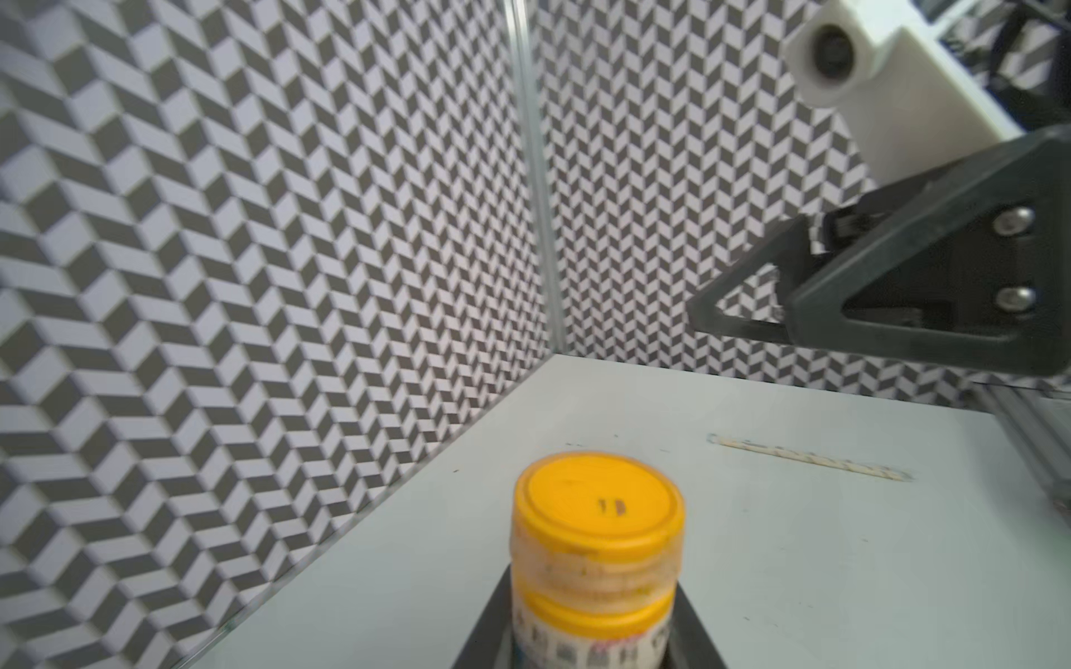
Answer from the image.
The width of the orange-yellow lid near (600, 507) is 32 mm.
